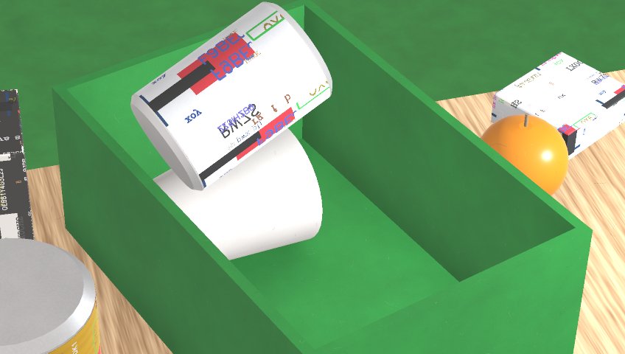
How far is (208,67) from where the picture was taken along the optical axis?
1028 millimetres

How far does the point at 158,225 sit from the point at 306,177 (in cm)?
12.3

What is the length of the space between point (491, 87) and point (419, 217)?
5.249ft

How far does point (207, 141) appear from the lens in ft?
3.348

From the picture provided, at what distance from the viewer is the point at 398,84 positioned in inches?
43.27

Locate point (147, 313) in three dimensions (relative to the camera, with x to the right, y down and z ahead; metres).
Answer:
(-0.107, 0.088, 1.082)

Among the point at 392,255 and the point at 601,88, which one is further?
the point at 601,88

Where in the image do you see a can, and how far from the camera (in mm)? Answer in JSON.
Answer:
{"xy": [232, 95], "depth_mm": 1022}

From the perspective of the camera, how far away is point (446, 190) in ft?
3.591

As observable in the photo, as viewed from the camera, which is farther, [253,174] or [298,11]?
[298,11]

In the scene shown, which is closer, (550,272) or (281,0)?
(550,272)

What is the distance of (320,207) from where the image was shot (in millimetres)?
1102

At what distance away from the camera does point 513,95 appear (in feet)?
4.093

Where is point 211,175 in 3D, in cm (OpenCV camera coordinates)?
(-6.3, -0.1, 103.5)

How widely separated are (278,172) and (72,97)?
0.464 ft

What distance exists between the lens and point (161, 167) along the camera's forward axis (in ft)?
3.849

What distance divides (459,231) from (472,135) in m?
0.076

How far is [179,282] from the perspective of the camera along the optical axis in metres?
1.015
